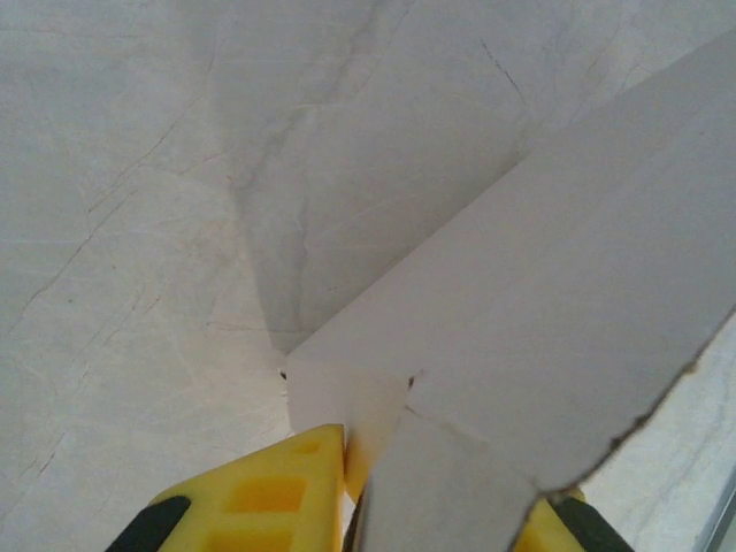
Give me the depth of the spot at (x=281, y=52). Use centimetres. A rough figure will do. Roughly 22 cm.
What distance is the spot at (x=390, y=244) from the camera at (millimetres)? 234 mm from the camera.
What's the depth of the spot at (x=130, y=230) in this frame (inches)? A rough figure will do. 8 in, roughly.
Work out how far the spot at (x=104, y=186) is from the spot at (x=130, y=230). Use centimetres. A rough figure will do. Close to 2 cm.
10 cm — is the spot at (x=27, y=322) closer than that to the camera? no
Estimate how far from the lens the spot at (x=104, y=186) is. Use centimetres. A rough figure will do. Maybe 19 cm.
